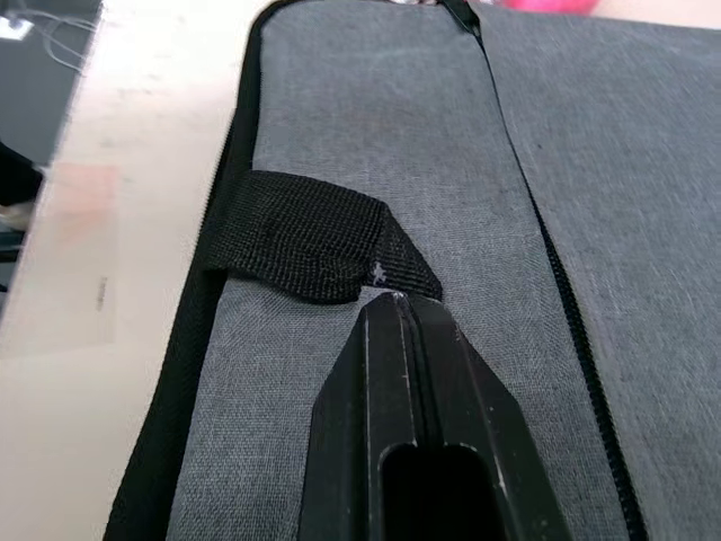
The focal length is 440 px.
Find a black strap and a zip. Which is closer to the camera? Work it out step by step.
Black strap: pixel (311, 237), depth ≈ 10.3 cm
Zip: pixel (616, 461), depth ≈ 7.7 cm
Depths: 7.7 < 10.3
Closer: zip
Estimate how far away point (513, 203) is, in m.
0.109
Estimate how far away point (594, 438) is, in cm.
7.9
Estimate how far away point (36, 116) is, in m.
0.202
